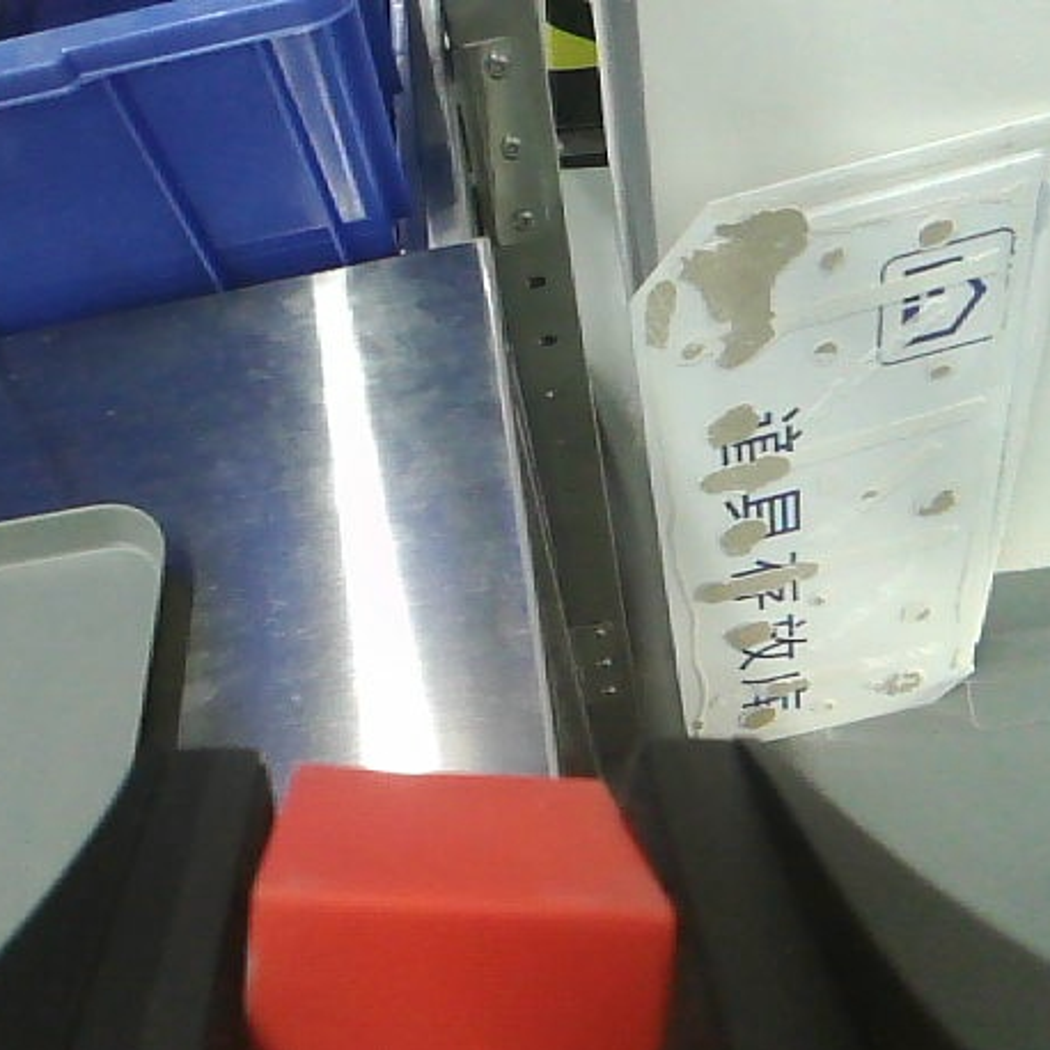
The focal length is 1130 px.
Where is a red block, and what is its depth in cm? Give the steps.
Position in the image: (464, 934)
Edges: (251, 933), (672, 933)
Span in the image = 672 − 251 = 421 px
Actual span ≈ 3.2 cm
Depth = focal length × actual span / span in the image = 1130 × 3.2 / 421 = 8.6 cm
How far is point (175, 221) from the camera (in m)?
0.547
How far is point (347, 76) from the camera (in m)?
0.506
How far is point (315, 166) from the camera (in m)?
0.531
